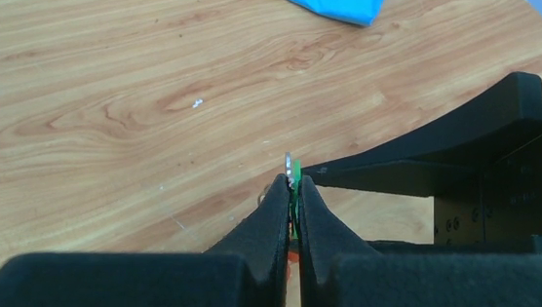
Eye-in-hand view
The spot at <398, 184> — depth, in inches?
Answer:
Approximately 8 in.
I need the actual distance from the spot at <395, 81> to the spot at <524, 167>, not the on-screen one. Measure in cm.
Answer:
Roughly 29 cm.
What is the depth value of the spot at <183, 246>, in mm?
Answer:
Roughly 304 mm.
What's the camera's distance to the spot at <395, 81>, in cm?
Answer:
43 cm, roughly.
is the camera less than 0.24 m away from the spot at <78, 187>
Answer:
No
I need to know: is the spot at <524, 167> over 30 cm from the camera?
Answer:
No
